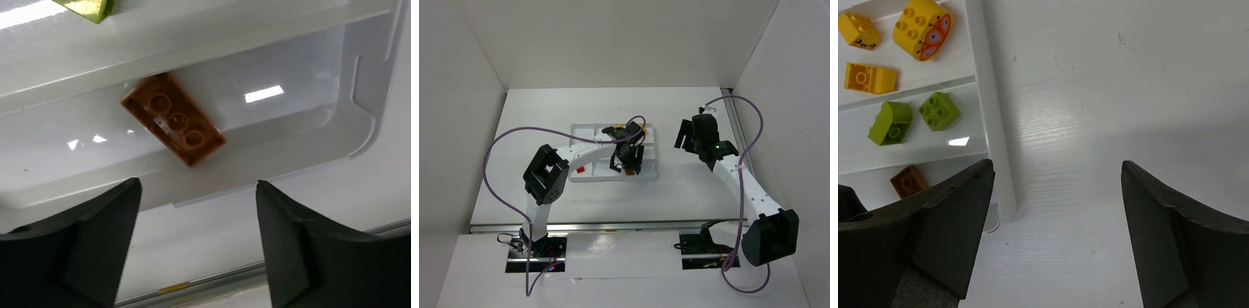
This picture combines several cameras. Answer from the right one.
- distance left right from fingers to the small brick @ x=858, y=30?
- 22.8 centimetres to the left
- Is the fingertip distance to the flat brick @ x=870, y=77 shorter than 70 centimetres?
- yes
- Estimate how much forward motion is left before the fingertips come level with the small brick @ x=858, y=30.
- about 20.5 centimetres
